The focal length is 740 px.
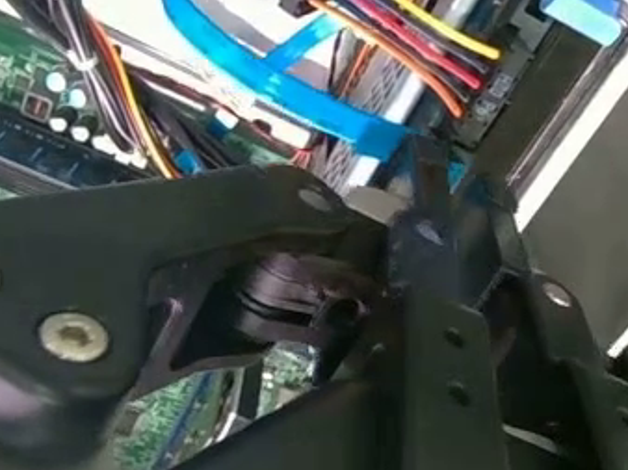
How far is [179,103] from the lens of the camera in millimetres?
279

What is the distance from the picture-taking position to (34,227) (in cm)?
8.4

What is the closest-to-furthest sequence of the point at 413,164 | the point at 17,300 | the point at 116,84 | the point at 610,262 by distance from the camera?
the point at 17,300 < the point at 413,164 < the point at 610,262 < the point at 116,84

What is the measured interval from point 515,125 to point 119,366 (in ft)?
0.400

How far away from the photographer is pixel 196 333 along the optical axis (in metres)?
0.108

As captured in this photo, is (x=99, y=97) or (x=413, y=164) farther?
(x=99, y=97)

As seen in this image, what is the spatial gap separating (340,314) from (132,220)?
0.121 feet

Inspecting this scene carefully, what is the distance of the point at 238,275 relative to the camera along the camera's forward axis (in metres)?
0.107

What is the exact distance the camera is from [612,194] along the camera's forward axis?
252mm

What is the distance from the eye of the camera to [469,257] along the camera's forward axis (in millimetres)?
130

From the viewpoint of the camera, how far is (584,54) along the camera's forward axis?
158 mm

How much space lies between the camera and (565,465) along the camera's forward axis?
0.087m

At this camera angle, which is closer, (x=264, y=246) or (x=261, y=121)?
(x=264, y=246)

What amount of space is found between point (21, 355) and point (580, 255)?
22.4 centimetres

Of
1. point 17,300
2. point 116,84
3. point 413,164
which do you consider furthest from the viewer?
point 116,84

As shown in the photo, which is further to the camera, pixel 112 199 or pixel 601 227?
pixel 601 227

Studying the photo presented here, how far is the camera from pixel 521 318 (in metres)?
0.114

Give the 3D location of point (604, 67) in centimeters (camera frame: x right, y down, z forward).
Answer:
(6.5, -3.8, 16.0)

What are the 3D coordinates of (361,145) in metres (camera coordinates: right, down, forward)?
(0.011, -0.021, 0.171)

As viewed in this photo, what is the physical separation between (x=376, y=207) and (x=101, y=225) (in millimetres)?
54

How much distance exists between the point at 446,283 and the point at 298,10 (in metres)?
0.084

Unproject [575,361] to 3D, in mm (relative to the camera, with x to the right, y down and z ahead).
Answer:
(38, 18, 103)

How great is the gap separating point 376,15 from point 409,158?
3.9 centimetres
